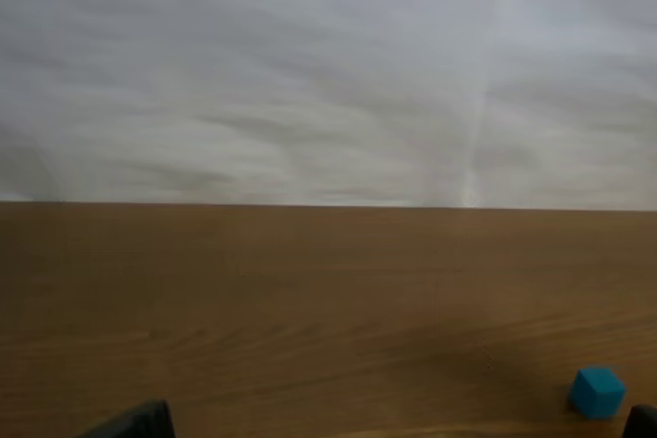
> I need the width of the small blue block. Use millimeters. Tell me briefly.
Just about 37 millimetres.
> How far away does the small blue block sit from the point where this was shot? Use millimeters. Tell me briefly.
I'd say 340 millimetres.
